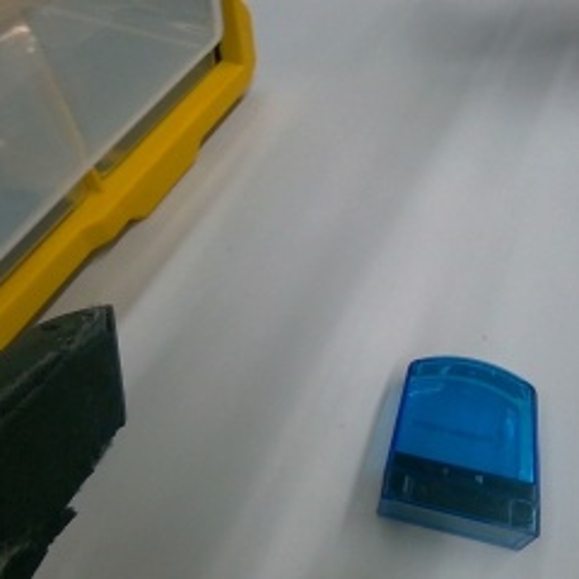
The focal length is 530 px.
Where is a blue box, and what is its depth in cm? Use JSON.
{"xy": [459, 488], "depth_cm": 17.2}
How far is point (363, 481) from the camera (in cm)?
19.3
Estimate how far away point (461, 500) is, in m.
0.169
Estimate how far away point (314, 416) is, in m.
0.208
